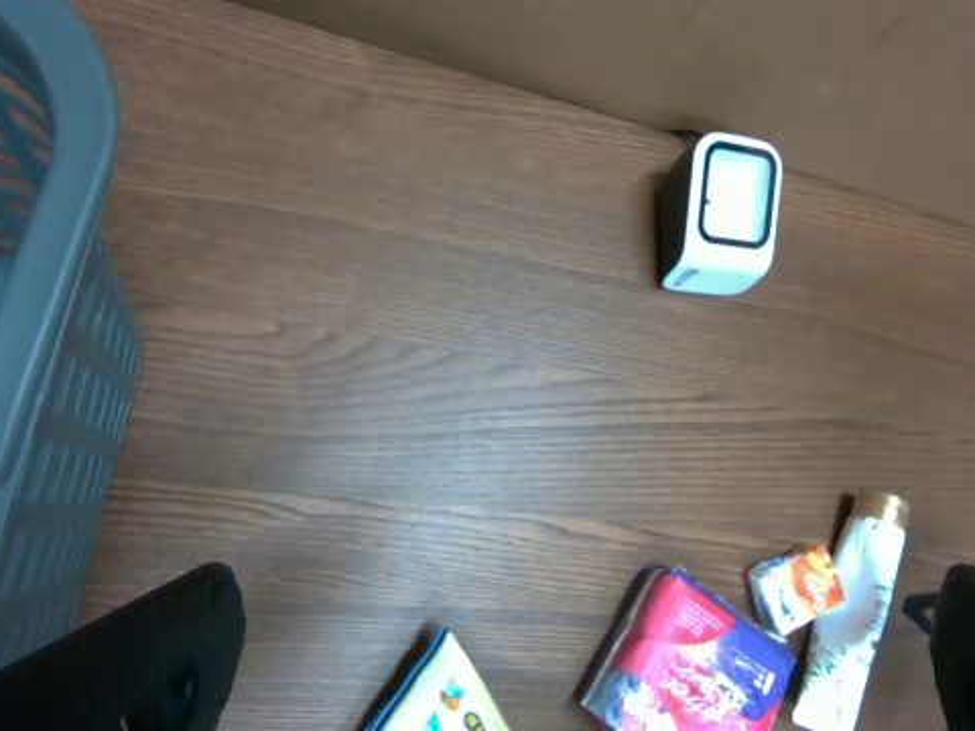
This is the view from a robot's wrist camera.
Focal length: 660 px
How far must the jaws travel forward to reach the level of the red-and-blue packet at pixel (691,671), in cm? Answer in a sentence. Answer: For the fingertips to be even with the red-and-blue packet at pixel (691,671), the arm must advance 26 cm.
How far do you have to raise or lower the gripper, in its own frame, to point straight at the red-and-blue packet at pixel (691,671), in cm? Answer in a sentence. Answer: The up/down offset of the red-and-blue packet at pixel (691,671) from the tool axis, in the gripper frame, is 34 cm down.
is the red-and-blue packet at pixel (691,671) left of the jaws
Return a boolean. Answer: false
